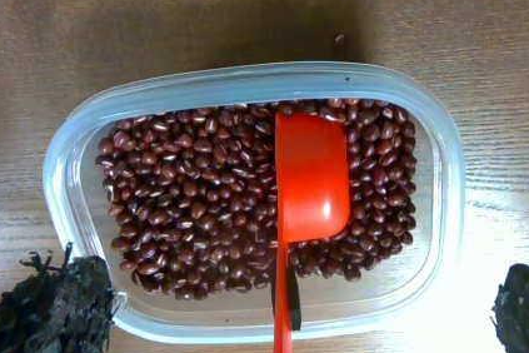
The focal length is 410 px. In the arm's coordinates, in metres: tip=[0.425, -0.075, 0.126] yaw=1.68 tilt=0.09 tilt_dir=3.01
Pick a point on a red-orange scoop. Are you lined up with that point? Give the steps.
Red-orange scoop: pixel (309, 138)
Spot straight below the gripper: (307, 164)
Error right in the image ≈ 0.001 m
Error up in the image ≈ 0.008 m
Image right, in the arm's axes = (cos(yaw), sin(yaw)) = (cos(1.68), sin(1.68)) = (-0.109, 0.994)
Image up, in the arm's axes = (-sin(yaw), cos(yaw)) = (-0.994, -0.109)
Move = error right × image right + error up × image up = 0.001 × (-0.109, 0.994) + 0.008 × (-0.994, -0.109) = (-0.008, 0.000) m
New position = tip + move = (0.425, -0.075) + (-0.008, 0.000) = (0.417, -0.075) m
Distance to move = √((-0.008)² + 0.000²) = 0.008 m
Lined up (within 0.02 m)? 0.008 < 0.02, so yes
